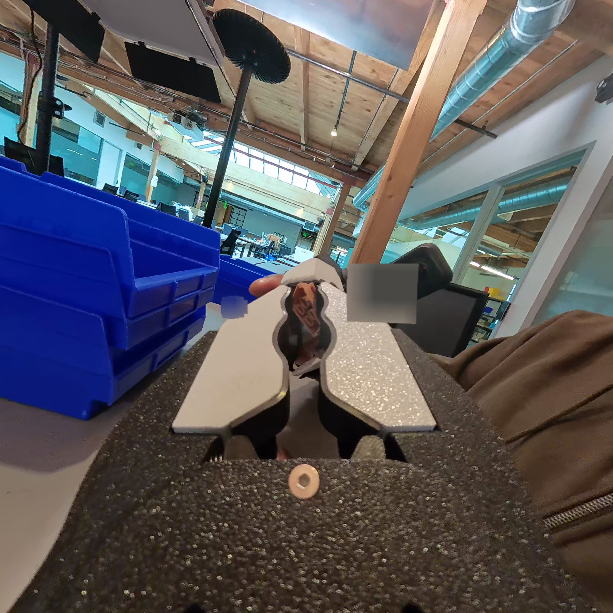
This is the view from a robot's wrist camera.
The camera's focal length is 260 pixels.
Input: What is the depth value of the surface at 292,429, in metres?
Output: about 0.30 meters
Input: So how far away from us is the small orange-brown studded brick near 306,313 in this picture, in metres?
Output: about 0.13 meters
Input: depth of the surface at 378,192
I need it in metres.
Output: about 1.70 meters
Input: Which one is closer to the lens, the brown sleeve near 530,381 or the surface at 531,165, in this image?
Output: the brown sleeve near 530,381
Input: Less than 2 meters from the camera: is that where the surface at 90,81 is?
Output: no
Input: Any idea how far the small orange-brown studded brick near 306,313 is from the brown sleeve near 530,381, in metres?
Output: about 0.29 meters
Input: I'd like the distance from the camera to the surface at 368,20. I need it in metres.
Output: about 1.64 meters
